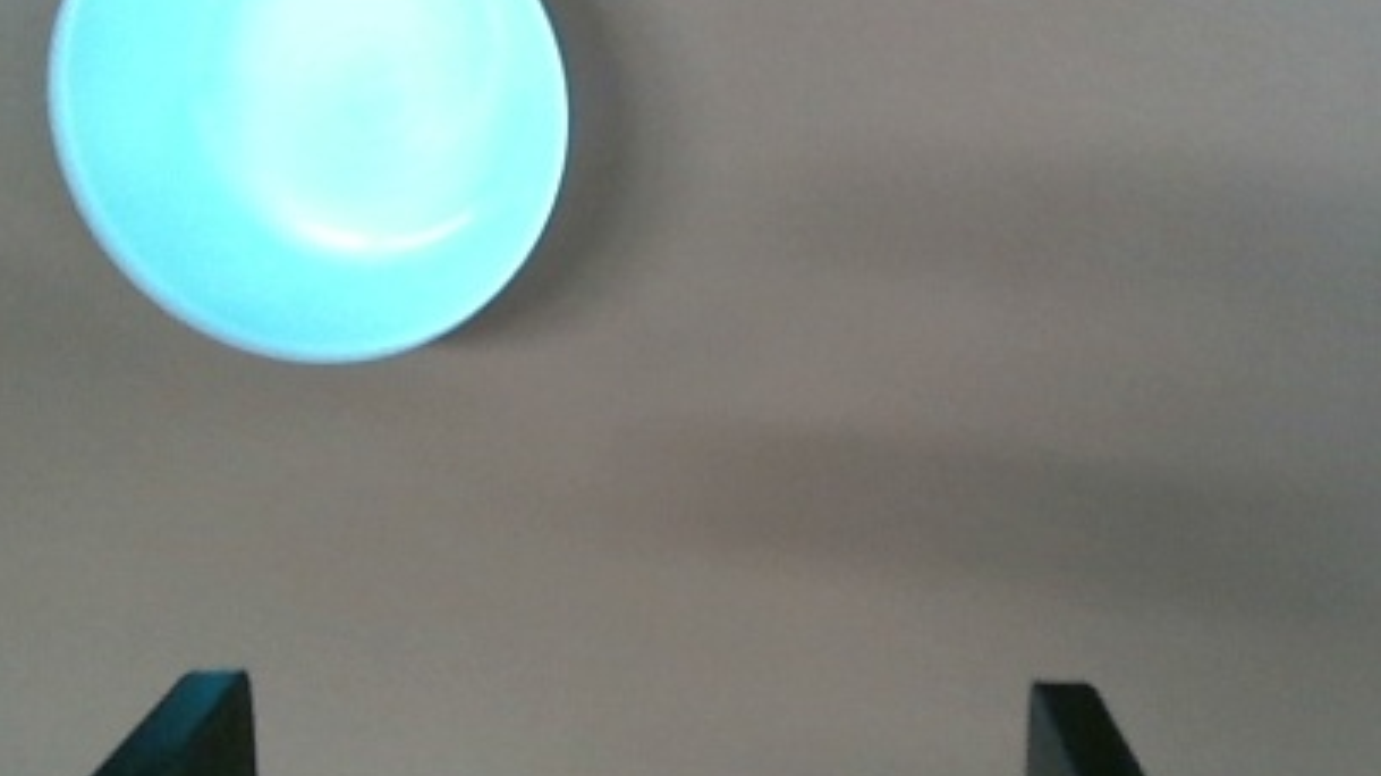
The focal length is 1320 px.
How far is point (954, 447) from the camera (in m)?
0.37
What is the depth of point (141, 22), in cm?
32.1
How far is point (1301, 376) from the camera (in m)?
0.36
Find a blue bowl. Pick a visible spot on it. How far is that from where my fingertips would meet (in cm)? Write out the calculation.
Where the fingertips would meet: at (653, 709), depth: about 16.4 cm
Blue bowl: at (304, 56), depth: about 34.0 cm
Ahead = object depth - fingertip depth = 34.0 - 16.4 = 17.6 cm
Right of the fingertips: about -10.2 cm
Down from the fingertips: about -10.5 cm
Straight-line distance = sqrt(ahead^2 + right^2 + down^2) = sqrt(17.6^2 + (-10.2)^2 + (-10.5)^2) = 22.9 cm
